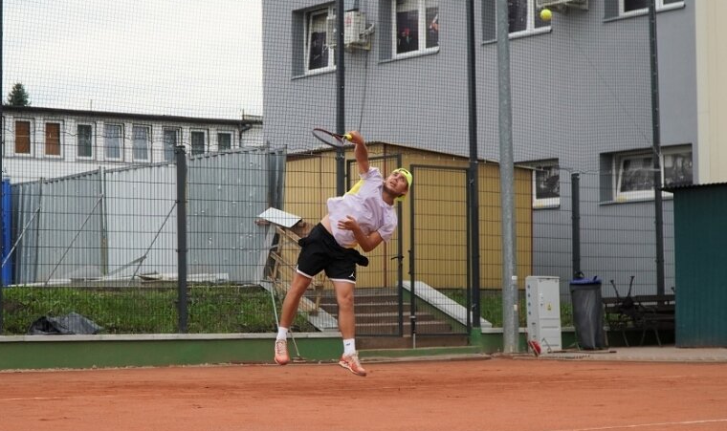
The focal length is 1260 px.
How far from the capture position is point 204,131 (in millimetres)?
15269

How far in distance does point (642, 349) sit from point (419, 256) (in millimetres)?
3695

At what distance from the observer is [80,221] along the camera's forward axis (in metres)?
14.5

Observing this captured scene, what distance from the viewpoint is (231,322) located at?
614 inches

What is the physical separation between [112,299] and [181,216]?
1.28 m

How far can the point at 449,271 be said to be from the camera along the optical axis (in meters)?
17.5

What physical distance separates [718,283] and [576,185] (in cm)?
250

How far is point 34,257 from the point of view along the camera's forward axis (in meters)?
14.2

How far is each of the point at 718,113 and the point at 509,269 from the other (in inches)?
179

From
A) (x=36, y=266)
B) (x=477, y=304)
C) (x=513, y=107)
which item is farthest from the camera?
(x=513, y=107)

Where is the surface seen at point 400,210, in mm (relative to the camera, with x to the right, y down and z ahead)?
(490, -64, 16765)

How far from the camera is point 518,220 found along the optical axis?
19558mm

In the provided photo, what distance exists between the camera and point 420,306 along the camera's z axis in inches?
687

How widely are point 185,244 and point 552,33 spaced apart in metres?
10.8

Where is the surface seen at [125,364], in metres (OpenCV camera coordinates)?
(-2.73, 1.72, 14.50)

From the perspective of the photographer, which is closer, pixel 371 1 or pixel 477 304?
pixel 477 304

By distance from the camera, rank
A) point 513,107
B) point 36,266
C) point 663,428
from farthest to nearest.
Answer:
1. point 513,107
2. point 36,266
3. point 663,428

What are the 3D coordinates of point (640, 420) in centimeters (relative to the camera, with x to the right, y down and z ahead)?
(168, 124, 766)

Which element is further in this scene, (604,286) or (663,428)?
(604,286)

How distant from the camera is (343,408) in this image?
8516mm

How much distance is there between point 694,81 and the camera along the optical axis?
2121 centimetres

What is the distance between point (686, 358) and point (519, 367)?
236cm

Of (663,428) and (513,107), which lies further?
(513,107)
